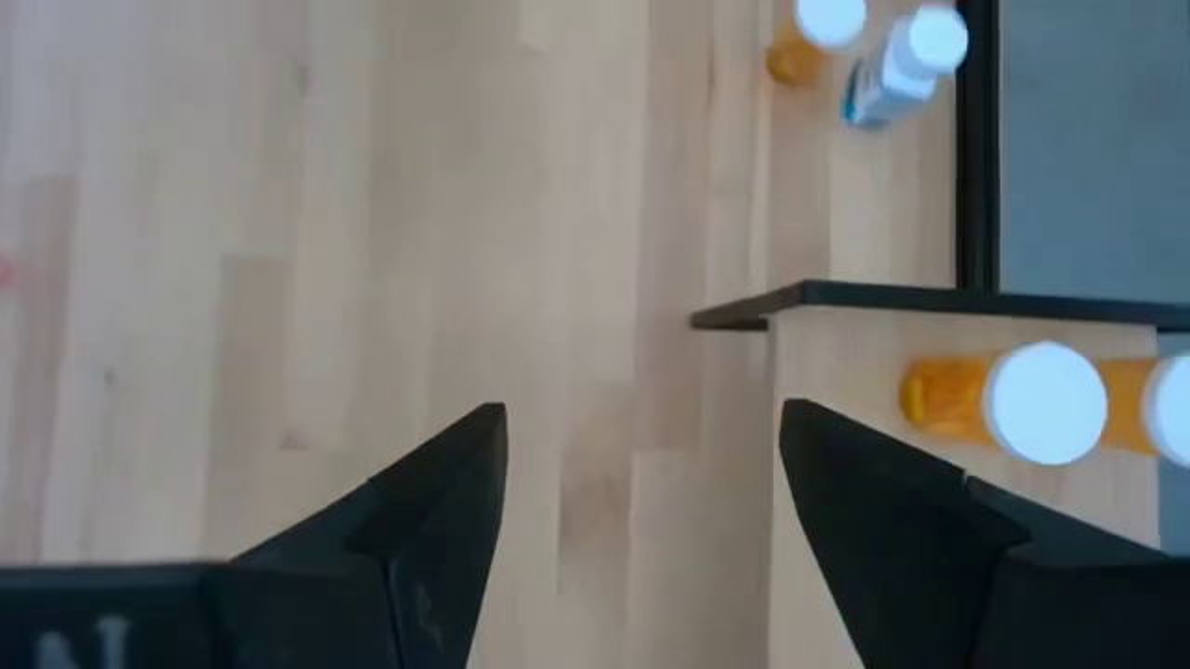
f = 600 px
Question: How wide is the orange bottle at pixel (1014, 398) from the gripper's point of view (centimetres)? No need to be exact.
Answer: 4 centimetres

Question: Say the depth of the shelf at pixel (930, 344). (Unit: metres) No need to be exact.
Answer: 0.28 metres

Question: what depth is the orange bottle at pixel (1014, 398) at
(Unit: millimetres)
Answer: 217 millimetres

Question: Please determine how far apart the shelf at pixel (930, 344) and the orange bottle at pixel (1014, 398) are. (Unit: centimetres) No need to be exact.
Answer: 7 centimetres

